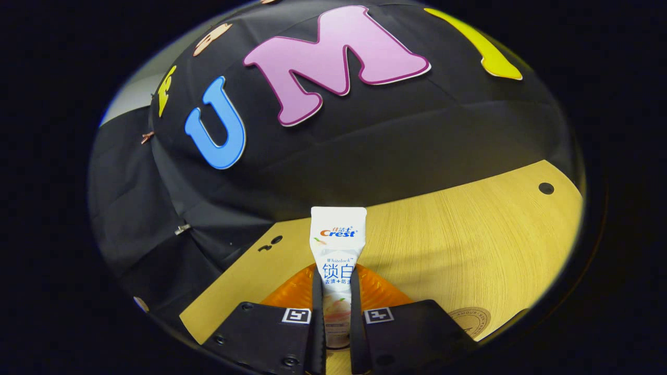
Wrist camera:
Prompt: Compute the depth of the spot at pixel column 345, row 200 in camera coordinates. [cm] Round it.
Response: 51 centimetres

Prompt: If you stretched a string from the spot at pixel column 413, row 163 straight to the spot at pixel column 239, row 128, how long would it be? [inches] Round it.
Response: 19 inches

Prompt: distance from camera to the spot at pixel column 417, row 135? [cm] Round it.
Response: 32 centimetres

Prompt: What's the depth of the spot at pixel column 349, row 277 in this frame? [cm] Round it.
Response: 11 centimetres

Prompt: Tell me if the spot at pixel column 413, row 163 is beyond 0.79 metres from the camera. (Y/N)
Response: N

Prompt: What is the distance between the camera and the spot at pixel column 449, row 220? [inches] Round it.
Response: 11 inches

